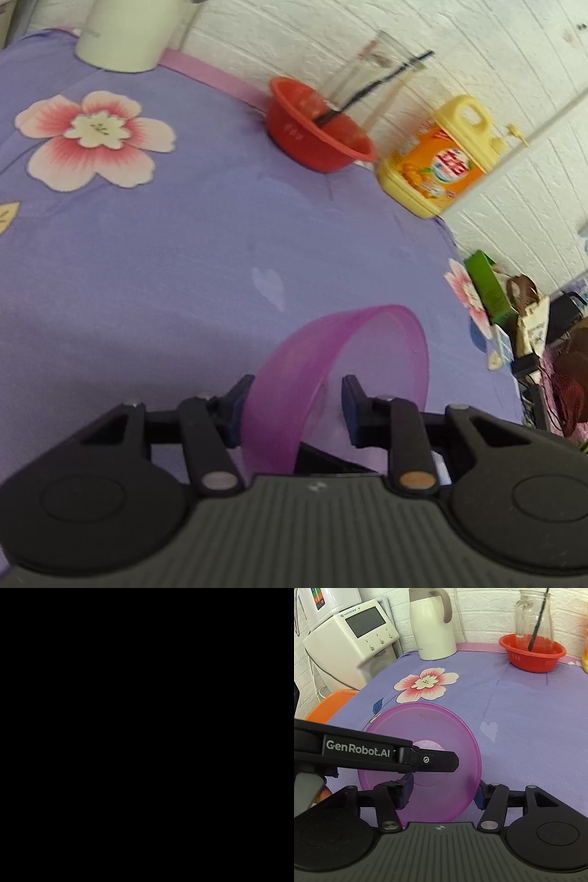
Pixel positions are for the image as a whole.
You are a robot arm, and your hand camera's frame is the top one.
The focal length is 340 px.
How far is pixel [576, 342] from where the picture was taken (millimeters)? 1100 mm
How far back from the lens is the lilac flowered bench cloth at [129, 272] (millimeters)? 206 mm
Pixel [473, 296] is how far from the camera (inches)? 22.0 in
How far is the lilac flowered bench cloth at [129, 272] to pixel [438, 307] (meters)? 0.391 m
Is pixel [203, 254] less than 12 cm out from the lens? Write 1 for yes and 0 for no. 0
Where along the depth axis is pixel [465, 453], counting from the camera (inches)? 2.8 in
